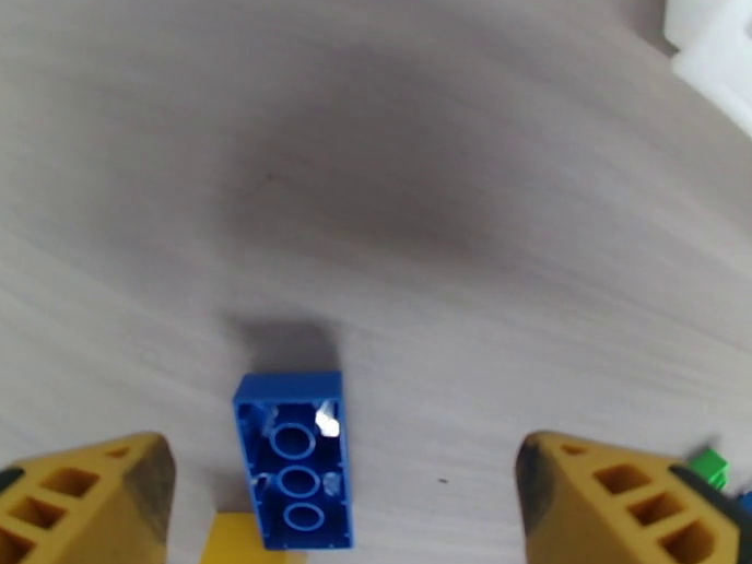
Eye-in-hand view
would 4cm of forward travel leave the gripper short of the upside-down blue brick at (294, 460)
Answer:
no
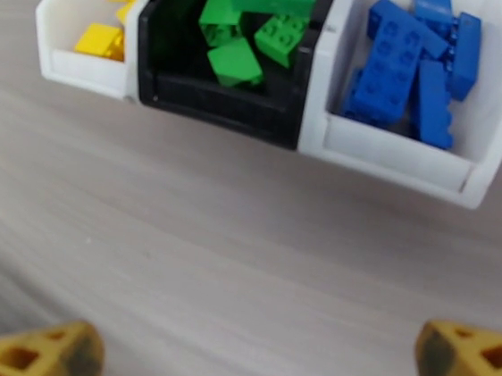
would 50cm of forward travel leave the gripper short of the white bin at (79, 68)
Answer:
no
